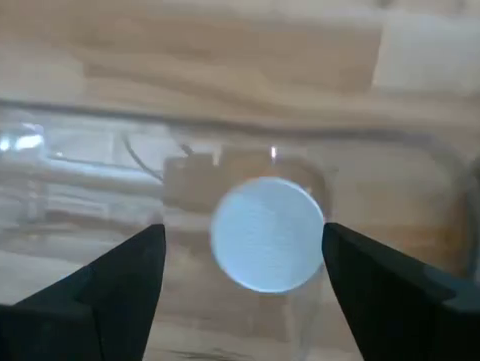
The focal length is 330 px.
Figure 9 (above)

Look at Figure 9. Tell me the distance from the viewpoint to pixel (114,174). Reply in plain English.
Approximately 0.203 meters.
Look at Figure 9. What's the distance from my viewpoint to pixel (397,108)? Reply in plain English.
It's about 0.191 meters away.
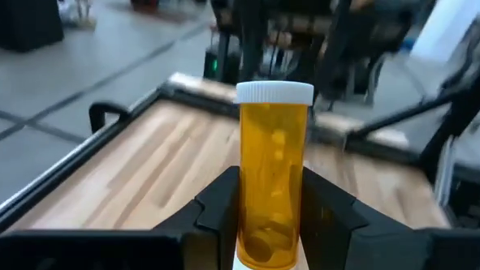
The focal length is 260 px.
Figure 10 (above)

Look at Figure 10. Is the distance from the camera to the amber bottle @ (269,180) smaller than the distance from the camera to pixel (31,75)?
Yes.
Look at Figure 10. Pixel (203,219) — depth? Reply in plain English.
Around 0.064 meters.
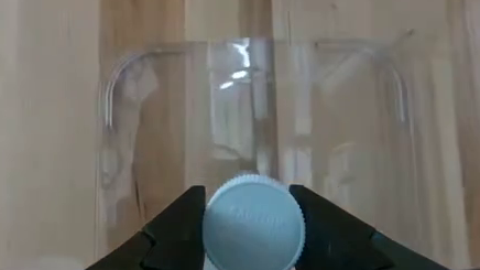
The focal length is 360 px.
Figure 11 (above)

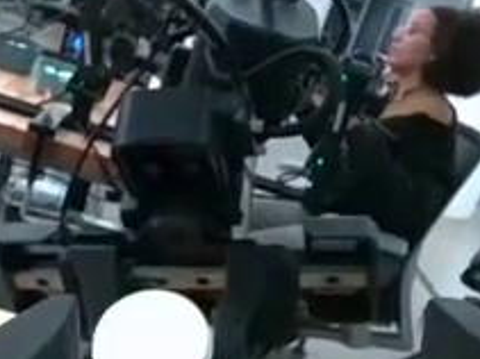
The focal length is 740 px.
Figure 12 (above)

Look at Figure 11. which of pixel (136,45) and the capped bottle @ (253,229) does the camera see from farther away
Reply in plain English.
Pixel (136,45) is more distant.
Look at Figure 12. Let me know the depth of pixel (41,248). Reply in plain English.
Close to 0.376 meters.
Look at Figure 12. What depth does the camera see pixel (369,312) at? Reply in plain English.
Somewhere near 0.369 meters.
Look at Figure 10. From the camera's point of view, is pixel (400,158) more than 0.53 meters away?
Yes.
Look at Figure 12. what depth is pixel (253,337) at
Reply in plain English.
Somewhere near 0.351 meters.
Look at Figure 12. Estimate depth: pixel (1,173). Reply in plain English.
2.742 meters.
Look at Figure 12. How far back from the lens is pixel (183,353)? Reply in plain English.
Roughly 0.254 meters from the viewpoint.
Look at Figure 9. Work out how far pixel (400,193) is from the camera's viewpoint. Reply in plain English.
It's 0.196 meters away.
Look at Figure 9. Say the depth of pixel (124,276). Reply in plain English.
Looks like 0.069 meters.
